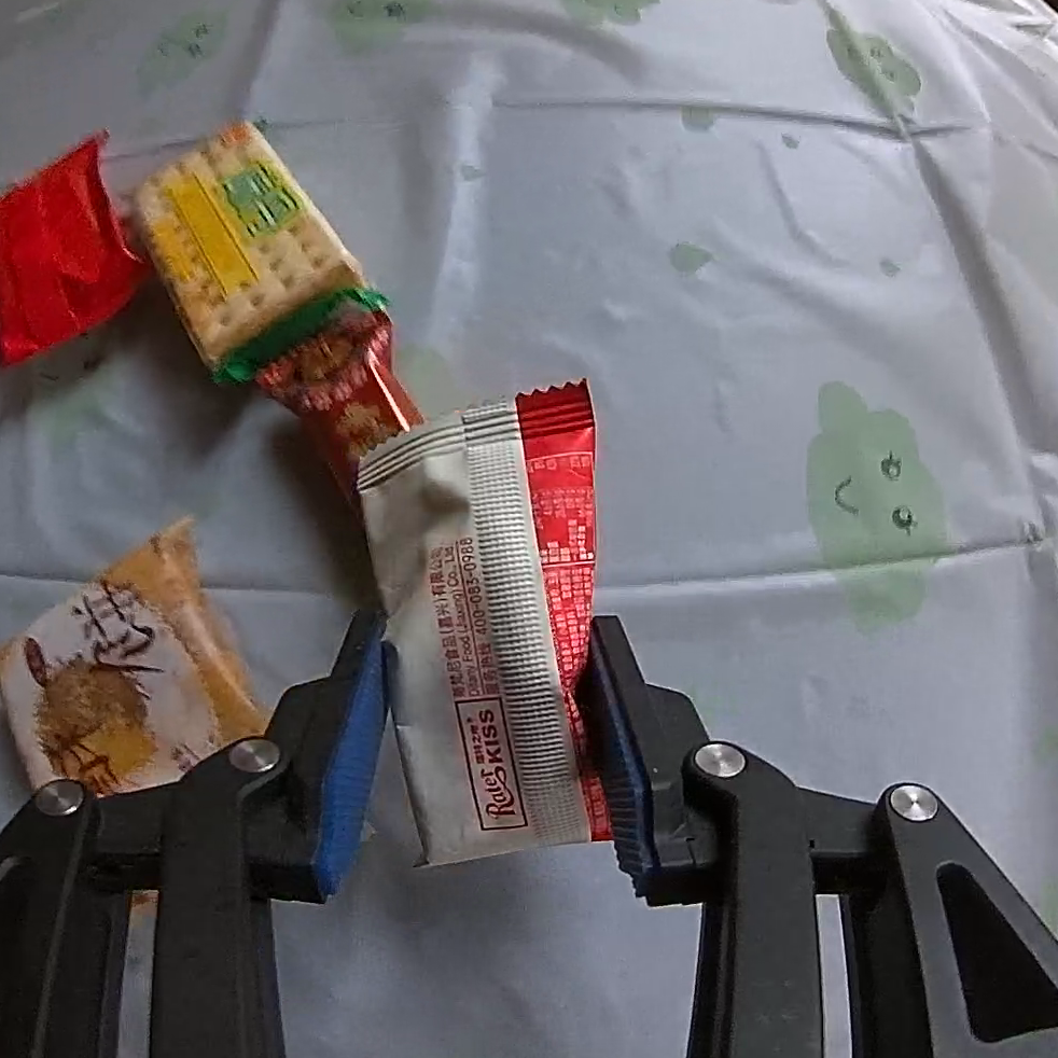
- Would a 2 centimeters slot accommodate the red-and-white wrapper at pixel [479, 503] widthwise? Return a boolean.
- false
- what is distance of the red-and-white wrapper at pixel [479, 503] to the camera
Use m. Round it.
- about 0.11 meters
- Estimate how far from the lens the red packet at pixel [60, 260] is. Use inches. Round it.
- about 7 inches
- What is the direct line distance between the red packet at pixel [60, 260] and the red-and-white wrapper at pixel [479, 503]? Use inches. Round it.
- about 7 inches
